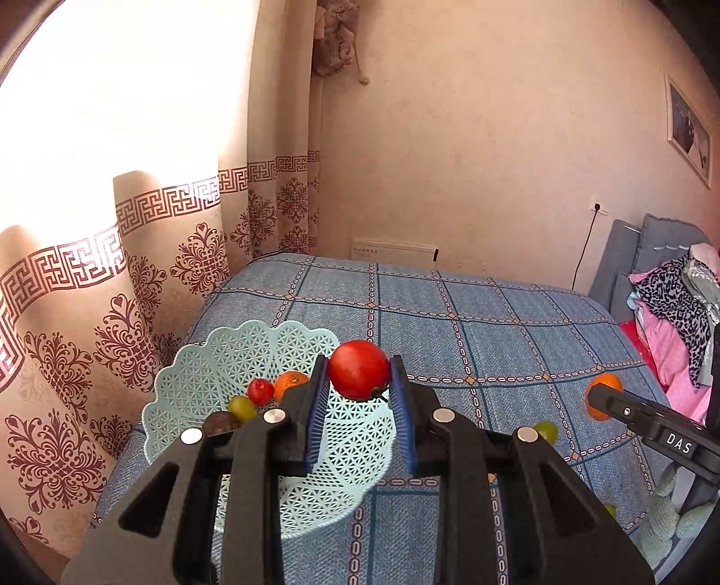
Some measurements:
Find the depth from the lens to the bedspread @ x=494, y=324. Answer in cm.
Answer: 41.5cm
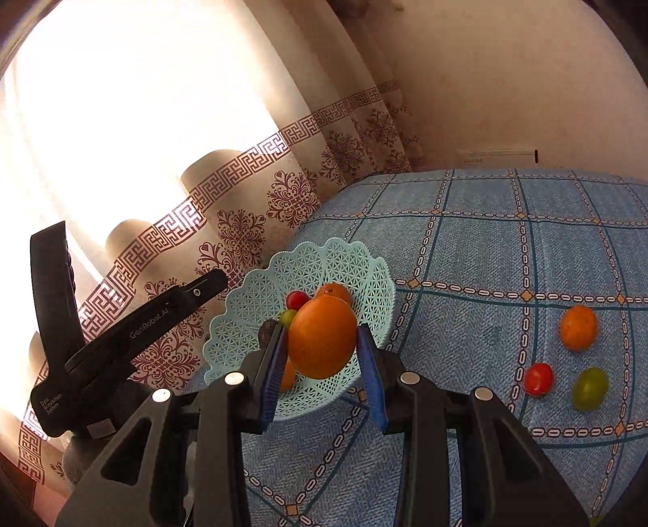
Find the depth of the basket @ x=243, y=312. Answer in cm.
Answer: 31.1cm
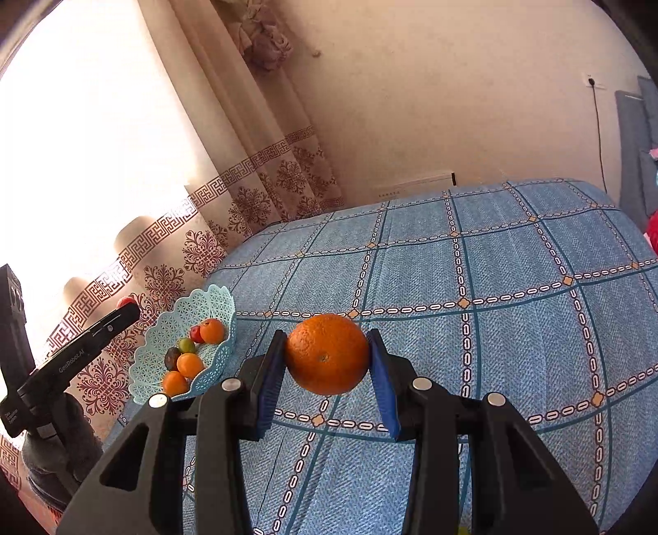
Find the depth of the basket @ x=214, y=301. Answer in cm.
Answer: 37.8cm
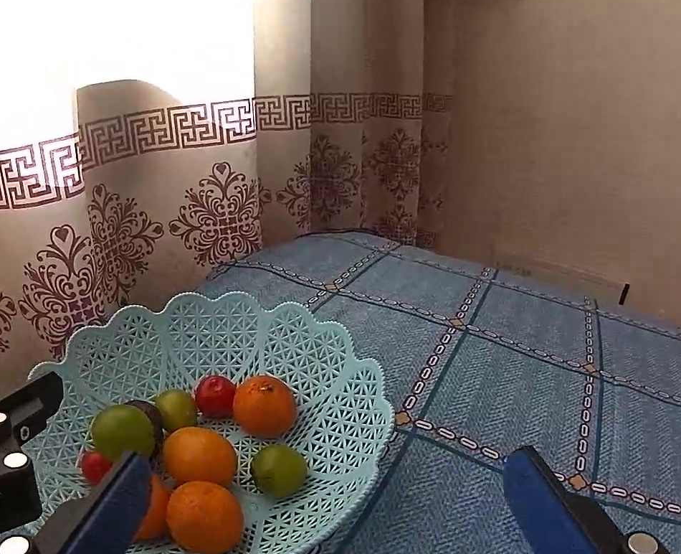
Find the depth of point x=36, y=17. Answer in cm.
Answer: 24.3cm
